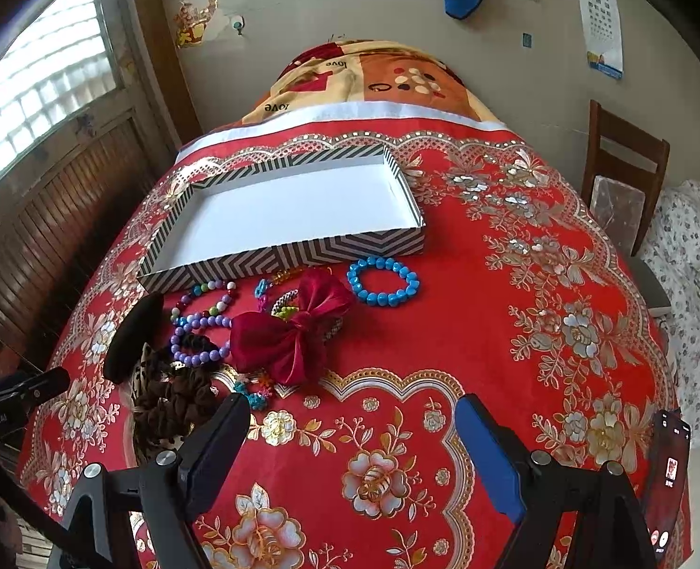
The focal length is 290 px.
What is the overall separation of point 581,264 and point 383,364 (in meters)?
0.278

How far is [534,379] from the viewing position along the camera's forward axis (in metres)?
0.194

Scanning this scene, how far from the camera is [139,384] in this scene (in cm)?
20.3

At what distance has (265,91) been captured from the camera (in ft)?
2.351

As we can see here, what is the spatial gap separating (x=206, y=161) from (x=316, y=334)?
1.579 feet

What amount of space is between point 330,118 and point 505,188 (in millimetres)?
328

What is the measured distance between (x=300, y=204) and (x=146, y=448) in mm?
335

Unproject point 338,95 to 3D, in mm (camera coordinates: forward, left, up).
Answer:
(500, 23, 388)

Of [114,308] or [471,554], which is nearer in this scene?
[471,554]

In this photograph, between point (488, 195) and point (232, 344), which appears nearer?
point (232, 344)

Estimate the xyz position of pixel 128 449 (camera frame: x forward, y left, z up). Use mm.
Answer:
(156, 183, -127)

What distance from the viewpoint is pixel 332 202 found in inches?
14.78

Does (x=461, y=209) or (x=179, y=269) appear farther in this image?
(x=461, y=209)

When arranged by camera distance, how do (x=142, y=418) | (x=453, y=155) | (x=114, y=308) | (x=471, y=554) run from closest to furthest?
(x=471, y=554) < (x=142, y=418) < (x=114, y=308) < (x=453, y=155)

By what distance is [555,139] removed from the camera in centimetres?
70.1

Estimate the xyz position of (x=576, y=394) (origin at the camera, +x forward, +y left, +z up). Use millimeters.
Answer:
(177, -193, -85)

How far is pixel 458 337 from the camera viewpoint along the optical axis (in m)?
0.229

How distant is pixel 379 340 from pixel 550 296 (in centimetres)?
18.5

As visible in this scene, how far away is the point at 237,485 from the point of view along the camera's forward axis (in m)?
0.163

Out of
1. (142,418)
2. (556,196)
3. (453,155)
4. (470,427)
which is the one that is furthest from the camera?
(453,155)

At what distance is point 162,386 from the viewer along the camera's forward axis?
0.203 meters

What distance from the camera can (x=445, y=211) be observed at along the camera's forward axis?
1.138ft

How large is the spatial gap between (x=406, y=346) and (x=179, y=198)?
39.6cm
